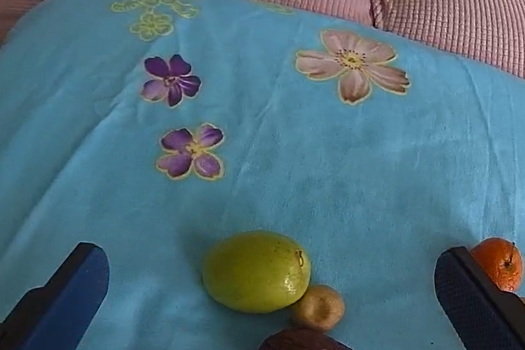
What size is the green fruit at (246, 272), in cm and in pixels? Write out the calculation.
Real span ≈ 5.0 cm
Edge pixels: (202, 272), (310, 272)
Span in pixels = 310 - 202 = 108 px
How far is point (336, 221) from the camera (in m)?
0.21
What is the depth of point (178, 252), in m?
0.19
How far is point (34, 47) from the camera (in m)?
0.28
